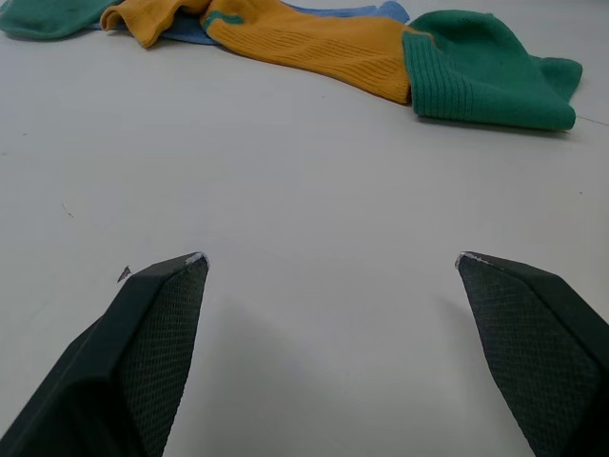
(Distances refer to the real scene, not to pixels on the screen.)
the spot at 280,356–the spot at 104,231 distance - 8 centimeters
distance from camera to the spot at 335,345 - 11 centimeters
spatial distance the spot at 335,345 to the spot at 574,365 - 6 centimeters
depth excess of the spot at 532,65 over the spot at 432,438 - 12 centimeters
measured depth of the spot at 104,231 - 14 centimeters
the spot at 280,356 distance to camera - 11 centimeters
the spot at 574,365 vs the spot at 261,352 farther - The spot at 261,352
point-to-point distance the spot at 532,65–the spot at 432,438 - 22 centimeters
